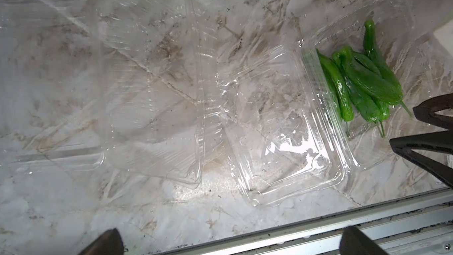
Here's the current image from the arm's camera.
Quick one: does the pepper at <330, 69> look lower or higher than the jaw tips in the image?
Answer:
higher
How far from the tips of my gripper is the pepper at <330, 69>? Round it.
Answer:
10 inches
